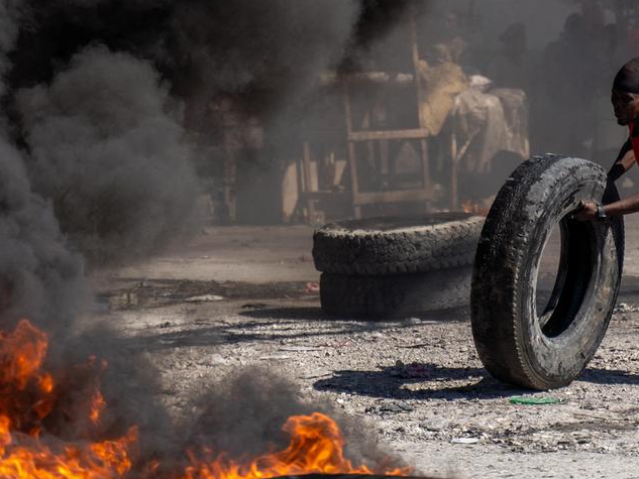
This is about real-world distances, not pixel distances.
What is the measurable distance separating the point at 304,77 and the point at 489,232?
123 centimetres

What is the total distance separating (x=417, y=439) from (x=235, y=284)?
523cm

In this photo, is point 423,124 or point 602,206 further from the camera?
point 423,124

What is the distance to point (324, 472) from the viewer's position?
15.7ft

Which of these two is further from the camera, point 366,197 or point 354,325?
point 366,197

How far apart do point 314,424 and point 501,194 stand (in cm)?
271

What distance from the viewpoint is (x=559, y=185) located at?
757cm

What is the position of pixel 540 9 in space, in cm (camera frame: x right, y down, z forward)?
(362, -377, 2569)

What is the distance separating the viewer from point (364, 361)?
27.8 feet

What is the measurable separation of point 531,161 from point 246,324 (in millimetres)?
2696

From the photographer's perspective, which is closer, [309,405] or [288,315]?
[309,405]

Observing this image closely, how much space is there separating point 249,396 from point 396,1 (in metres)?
3.00

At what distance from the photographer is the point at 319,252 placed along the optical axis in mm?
9969

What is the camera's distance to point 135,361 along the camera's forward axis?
5357mm

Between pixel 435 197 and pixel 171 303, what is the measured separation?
22.6ft

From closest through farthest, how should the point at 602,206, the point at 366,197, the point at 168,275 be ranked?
the point at 602,206
the point at 168,275
the point at 366,197

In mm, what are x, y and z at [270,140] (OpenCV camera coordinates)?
(-295, -589, 9325)

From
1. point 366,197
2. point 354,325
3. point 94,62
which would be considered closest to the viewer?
point 94,62

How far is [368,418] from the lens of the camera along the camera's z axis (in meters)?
7.02

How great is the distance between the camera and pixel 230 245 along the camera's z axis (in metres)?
14.4

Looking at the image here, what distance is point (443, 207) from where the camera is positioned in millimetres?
17093

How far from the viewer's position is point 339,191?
16.6m

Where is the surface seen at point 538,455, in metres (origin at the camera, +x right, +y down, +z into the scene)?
(0.87, 0.86, 6.25)
